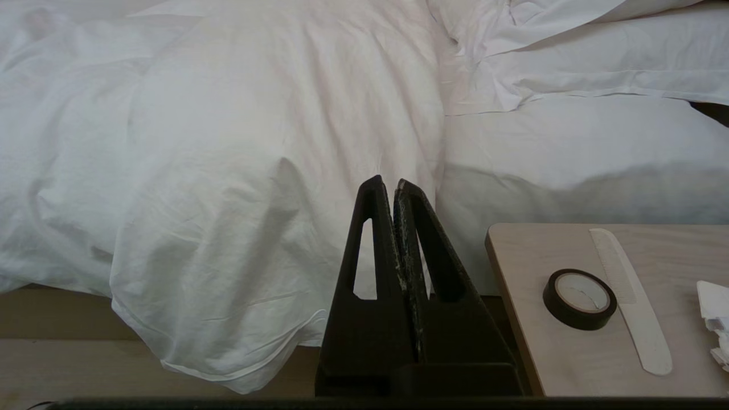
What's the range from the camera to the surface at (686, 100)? 20.2 in
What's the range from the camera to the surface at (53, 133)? 16.1 in
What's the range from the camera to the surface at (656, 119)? 18.9 in
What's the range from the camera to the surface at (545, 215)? 18.4 in
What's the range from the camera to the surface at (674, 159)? 17.9 in
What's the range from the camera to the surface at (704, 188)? 18.2 in
